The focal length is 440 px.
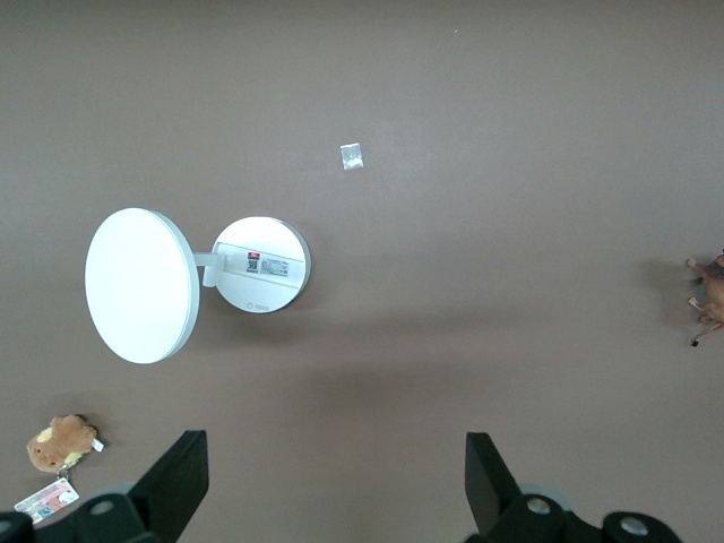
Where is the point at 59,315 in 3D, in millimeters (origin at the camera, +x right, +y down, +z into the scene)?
(-406, 51, 576)

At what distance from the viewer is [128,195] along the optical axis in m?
0.555

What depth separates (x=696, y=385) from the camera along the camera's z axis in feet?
1.835

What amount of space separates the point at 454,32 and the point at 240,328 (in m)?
0.452

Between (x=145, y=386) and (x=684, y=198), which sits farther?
(x=145, y=386)

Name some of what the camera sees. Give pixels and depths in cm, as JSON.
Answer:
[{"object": "brown plush", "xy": [63, 441], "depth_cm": 56.7}, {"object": "table", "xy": [336, 454], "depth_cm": 58.6}]

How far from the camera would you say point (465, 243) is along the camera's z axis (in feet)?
1.800

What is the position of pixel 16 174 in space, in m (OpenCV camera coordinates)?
(-0.447, -0.130, 0.556)

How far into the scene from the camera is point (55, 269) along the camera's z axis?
569mm

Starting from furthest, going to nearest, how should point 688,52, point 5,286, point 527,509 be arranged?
1. point 5,286
2. point 688,52
3. point 527,509

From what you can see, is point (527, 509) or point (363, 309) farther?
point (363, 309)

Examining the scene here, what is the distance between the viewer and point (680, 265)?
1.782ft

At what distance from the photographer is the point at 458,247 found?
1.803 ft

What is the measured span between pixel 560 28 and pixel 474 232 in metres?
0.259

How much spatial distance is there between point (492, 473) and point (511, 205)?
468mm

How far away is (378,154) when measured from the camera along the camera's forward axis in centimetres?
53.9

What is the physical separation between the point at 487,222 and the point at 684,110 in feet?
0.881

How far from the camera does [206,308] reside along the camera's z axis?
1.868 feet
